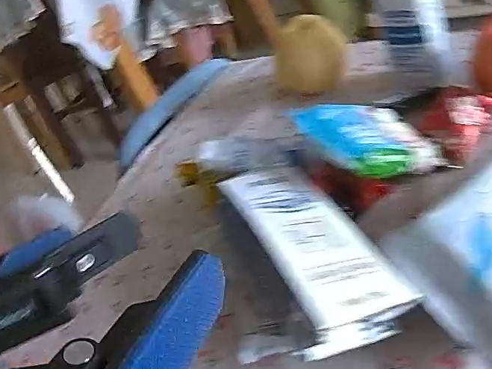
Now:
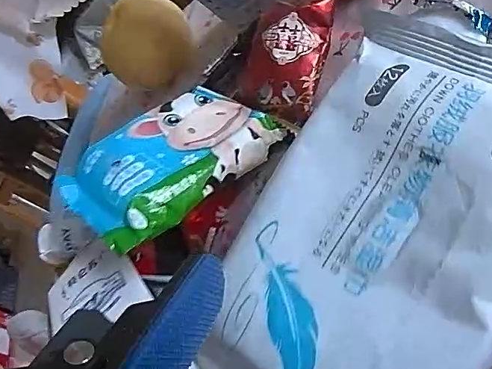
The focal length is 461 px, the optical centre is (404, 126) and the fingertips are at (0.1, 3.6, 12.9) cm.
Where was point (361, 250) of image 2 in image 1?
out of view
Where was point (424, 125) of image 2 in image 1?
out of view
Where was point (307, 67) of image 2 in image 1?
[472, 131]
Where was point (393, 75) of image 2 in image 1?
out of view
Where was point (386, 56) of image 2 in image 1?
out of view
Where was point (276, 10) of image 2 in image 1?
[454, 89]
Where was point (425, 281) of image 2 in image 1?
out of view
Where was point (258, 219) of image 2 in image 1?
[472, 187]
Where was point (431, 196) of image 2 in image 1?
out of view
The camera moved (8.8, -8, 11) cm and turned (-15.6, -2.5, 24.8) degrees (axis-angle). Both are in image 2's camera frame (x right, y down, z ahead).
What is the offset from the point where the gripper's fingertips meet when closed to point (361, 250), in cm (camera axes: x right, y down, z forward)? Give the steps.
In image 1: out of view, so can't triangulate
Depth ≈ 12.0 cm
Right of the camera = (x - centre x) × depth / focal length = (361 - 404) × 12.0 / 461 = -1.1 cm
Down from the camera = (y - centre y) × depth / focal length = (250 - 126) × 12.0 / 461 = 3.2 cm
From the fingertips = (right, down, depth) - fingertips = (-1.1, 3.2, 12.0) - (0.1, 3.6, 12.9) = (-1.2, -0.4, -0.9) cm
Between the fingers? yes
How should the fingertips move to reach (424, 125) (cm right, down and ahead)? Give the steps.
In image 1: out of view, so can't triangulate
Depth ≈ 13.3 cm
Right of the camera = (x - centre x) × depth / focal length = (424 - 404) × 13.3 / 461 = 0.6 cm
Down from the camera = (y - centre y) × depth / focal length = (125 - 126) × 13.3 / 461 = 0.0 cm
From the fingertips = (right, down, depth) - fingertips = (0.6, 0.0, 13.3) - (0.1, 3.6, 12.9) = (0.5, -3.6, 0.4) cm
Between the fingers? no
